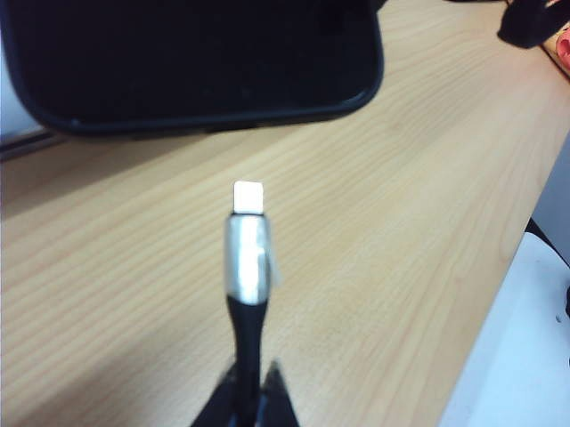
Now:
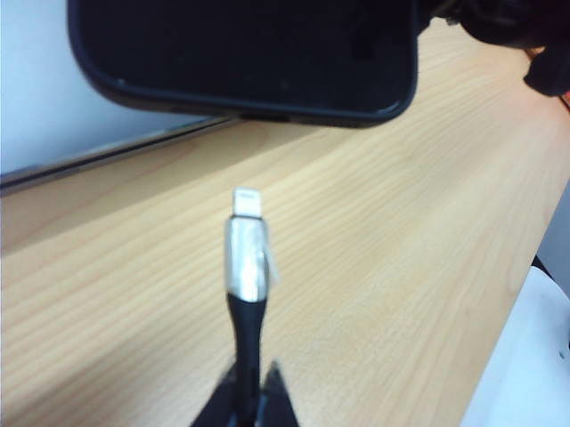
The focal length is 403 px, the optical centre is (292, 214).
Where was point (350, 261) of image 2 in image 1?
[333, 234]
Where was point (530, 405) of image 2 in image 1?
[526, 370]
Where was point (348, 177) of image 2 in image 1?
[329, 148]
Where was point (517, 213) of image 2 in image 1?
[510, 178]
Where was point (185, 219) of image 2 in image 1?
[153, 196]
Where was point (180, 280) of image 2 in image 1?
[149, 259]
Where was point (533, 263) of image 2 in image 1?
[527, 228]
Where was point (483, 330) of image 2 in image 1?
[474, 297]
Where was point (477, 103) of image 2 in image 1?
[466, 69]
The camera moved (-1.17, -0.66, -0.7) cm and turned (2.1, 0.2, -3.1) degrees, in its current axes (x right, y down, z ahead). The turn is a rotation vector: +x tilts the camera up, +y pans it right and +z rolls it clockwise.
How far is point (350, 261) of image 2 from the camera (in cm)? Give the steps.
Match in image 1: (333, 234)
Lens distortion: small
Without the rotation = (333, 234) rotated by (-2.1, -0.2, 3.1) degrees = (330, 251)
Disparity in x = 330 − 350 = -20 px
Pixels from centre = 330 − 292 = 38 px
Depth = (focal length × move right − pixels from centre × move ahead) / disparity = (403 × (-1.17) − 38 × (-0.7)) / (-20) = (-471.51 − (-26.6)) / (-20) = -444.91 / (-20) = 22.2 cm
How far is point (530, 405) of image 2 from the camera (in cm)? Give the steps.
Match in image 1: (526, 370)
Lens distortion: small
Without the rotation = (526, 370) rotated by (-2.1, -0.2, 3.1) degrees = (518, 400)
Disparity in x = 518 − 530 = -12 px
Pixels from centre = 518 − 292 = 226 px
Depth = (focal length × move right − pixels from centre × move ahead) / disparity = (403 × (-1.17) − 226 × (-0.7)) / (-12) = (-471.51 − (-158.2)) / (-12) = -313.31 / (-12) = 26.1 cm
